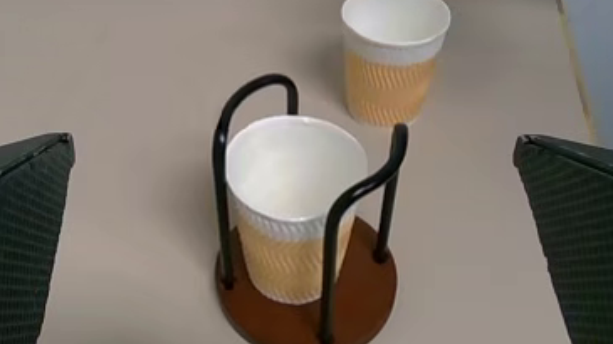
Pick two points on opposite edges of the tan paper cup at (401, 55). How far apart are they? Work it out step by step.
Physical size: about 5.8 cm
Edge pixels: (345, 55), (435, 55)
Size in pixels = 435 - 345 = 90 px
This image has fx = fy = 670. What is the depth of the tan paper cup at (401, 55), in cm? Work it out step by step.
Distance from the camera = focal length * physical size / size in pixels = 670 * 5.8 / 90 = 43.2 cm
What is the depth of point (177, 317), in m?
0.372
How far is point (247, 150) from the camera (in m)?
0.339
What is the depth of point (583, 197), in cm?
8.4
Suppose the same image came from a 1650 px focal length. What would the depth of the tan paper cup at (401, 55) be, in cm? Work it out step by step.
Distance from the camera = focal length * physical size / size in pixels = 1650 * 5.8 / 90 = 106.3 cm
